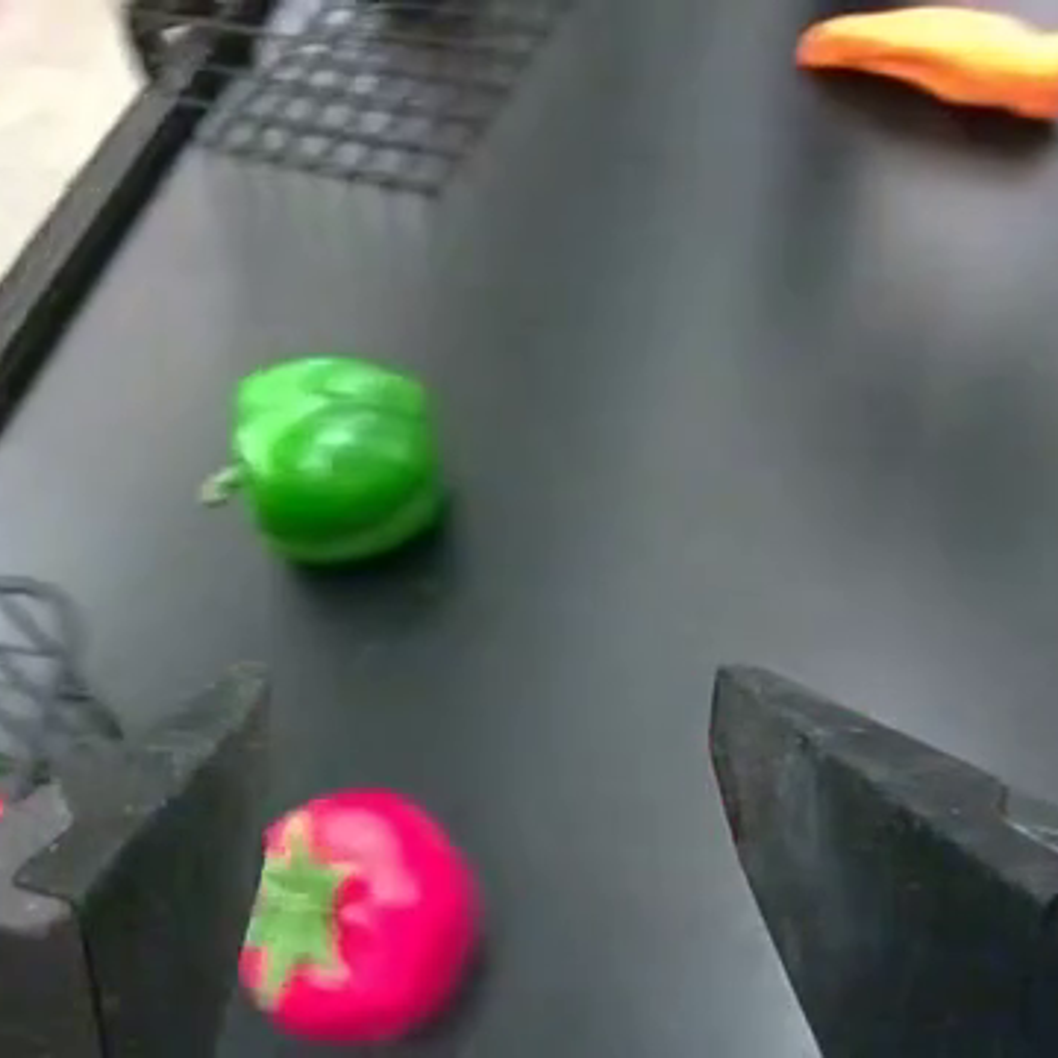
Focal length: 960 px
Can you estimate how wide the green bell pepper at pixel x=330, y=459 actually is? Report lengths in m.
Approximately 0.074 m
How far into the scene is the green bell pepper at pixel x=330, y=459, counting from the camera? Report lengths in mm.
Approximately 340 mm
